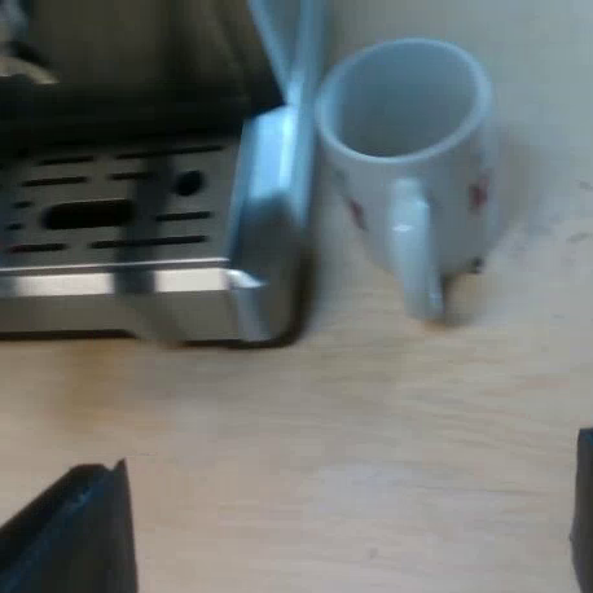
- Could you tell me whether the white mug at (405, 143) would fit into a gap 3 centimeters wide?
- no
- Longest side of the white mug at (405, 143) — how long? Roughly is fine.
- 14 centimeters
